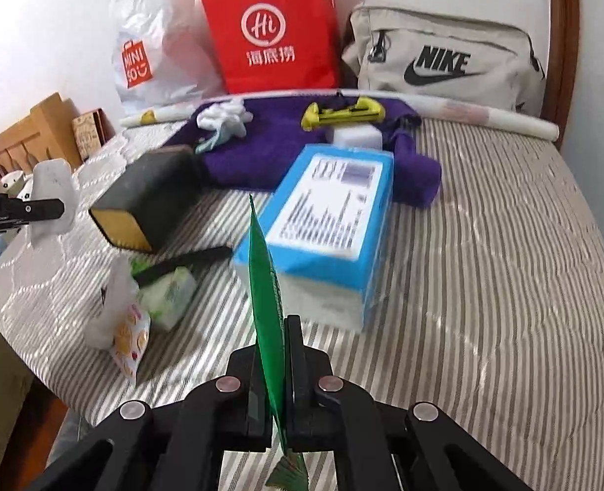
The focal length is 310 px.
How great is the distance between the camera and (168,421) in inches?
2.55

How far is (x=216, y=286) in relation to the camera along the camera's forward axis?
0.26m

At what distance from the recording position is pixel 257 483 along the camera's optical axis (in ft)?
0.49

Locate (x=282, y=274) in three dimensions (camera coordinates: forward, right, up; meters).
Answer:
(0.188, -0.012, -0.018)

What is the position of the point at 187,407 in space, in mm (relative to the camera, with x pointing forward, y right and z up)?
(65, -28, -41)

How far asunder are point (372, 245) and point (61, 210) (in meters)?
0.26

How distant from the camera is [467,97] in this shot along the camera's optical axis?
40.2 cm

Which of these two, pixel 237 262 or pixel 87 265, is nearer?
pixel 237 262

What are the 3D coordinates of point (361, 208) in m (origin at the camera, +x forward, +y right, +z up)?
(0.217, 0.044, 0.026)

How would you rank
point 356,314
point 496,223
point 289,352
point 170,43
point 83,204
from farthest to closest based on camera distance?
1. point 170,43
2. point 83,204
3. point 496,223
4. point 356,314
5. point 289,352

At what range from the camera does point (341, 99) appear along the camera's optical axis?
16.59 inches

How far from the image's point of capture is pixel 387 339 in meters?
0.21

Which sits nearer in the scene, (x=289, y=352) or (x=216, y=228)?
(x=289, y=352)

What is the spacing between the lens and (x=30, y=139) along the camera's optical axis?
32.75 inches

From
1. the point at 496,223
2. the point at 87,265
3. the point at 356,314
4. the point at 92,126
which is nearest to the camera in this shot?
the point at 356,314

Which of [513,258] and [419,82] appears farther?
[419,82]

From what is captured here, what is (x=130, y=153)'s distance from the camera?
1.634 feet

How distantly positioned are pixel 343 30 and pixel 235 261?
1.783ft

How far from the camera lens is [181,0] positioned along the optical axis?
421 mm

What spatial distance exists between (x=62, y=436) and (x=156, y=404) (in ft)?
0.86

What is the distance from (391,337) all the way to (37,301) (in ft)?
1.29

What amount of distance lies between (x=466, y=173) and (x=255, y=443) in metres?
0.37

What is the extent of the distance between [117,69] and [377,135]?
1.963 ft
